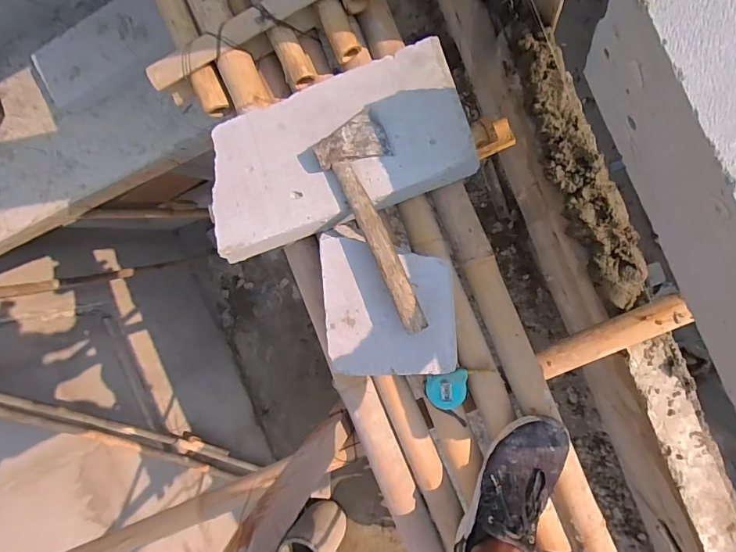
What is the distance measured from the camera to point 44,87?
66.78 inches

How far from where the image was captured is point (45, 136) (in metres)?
1.804

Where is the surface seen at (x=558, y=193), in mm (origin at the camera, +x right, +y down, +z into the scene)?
(354, -153, 787)

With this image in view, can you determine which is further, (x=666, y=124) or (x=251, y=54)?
(x=251, y=54)

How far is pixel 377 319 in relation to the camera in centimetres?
68.7

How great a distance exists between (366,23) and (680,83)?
55.3 cm

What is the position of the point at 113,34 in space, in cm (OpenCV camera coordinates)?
(-84.9, -81.5, 159.2)

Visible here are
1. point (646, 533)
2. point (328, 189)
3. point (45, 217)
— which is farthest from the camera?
point (45, 217)

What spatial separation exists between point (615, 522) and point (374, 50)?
60.92 inches

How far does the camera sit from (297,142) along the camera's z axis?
0.690m

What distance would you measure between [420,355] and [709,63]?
1.614 ft

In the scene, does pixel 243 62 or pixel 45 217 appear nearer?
pixel 243 62

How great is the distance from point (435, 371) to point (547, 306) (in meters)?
0.829

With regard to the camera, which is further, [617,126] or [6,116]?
[6,116]

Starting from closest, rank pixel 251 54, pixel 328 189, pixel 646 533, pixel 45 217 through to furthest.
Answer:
pixel 328 189
pixel 251 54
pixel 646 533
pixel 45 217

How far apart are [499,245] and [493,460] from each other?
799 millimetres

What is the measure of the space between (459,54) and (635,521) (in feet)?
5.135

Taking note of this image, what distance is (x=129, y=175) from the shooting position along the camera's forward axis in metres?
1.700

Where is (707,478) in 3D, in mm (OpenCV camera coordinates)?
(625, 373, 750)

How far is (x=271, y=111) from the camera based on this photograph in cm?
69.8

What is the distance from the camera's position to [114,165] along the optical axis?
1697 millimetres

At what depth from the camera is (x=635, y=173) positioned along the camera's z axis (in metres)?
0.501

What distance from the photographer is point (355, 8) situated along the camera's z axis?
0.717 metres
